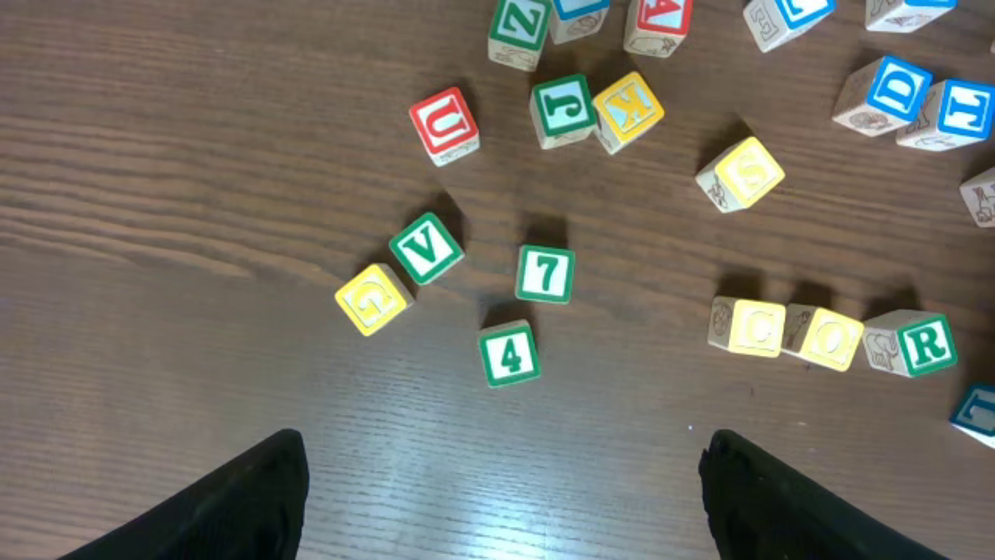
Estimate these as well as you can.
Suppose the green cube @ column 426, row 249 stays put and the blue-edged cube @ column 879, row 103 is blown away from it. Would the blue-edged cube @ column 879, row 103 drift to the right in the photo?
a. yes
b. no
a
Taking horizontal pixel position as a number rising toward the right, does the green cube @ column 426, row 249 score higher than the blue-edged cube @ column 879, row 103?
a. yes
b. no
b
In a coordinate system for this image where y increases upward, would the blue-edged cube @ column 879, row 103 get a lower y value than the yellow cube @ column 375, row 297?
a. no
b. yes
a
